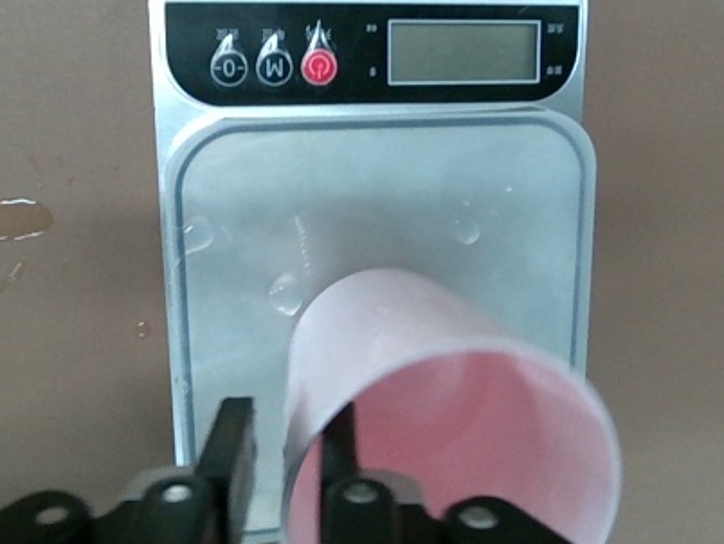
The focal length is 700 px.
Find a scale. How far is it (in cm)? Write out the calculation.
Location: (370, 103)
Opposite edges: (165, 246), (591, 223)
Size in the image = √((591 - 165)² + (246 - 223)²) = 427 px
True size ≈ 14.4 cm
Distance from the camera = focal length · true size / size in the image = 700 · 14.4 / 427 = 23.6 cm
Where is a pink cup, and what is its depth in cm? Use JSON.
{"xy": [465, 409], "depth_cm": 23.1}
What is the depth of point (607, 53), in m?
0.262
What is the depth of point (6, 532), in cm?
10.5
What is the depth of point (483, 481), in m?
0.208
